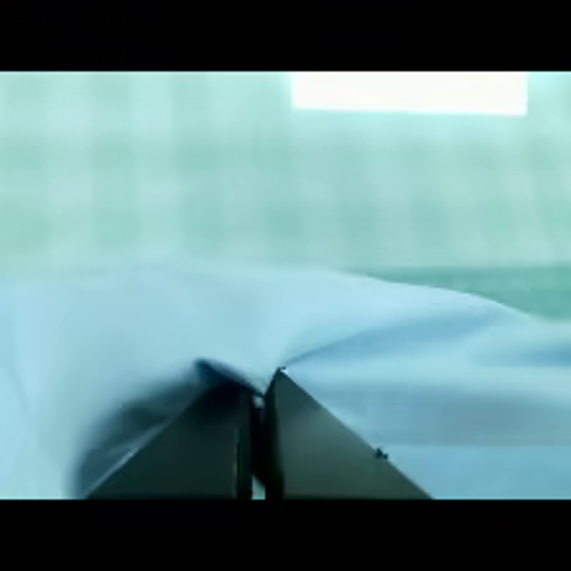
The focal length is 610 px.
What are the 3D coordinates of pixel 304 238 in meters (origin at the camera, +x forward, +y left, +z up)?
(0.584, -0.037, 0.055)

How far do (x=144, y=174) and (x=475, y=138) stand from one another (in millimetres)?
365

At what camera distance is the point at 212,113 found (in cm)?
61.5

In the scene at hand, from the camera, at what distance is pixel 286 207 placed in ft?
1.95

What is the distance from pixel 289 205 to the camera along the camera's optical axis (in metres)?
0.59

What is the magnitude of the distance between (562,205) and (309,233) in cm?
29.7

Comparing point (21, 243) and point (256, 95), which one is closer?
point (21, 243)

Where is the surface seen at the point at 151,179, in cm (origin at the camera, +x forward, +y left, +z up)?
(57.2, 10.7, 10.8)

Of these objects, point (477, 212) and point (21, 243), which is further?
point (477, 212)

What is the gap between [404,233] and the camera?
612mm

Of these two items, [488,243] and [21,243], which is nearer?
[21,243]

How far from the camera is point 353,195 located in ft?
2.02

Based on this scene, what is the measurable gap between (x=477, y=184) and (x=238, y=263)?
0.932 ft

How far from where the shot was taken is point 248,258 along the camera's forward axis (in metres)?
0.56

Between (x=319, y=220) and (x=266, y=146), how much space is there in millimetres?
95

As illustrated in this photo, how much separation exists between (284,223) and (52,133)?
23.0cm

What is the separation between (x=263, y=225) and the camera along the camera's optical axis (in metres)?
0.58

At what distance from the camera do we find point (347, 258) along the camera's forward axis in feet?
1.93

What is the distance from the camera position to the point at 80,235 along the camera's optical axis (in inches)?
21.07

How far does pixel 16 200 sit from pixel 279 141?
0.26 metres

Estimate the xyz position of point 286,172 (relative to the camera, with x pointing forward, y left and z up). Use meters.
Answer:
(0.609, -0.021, 0.123)
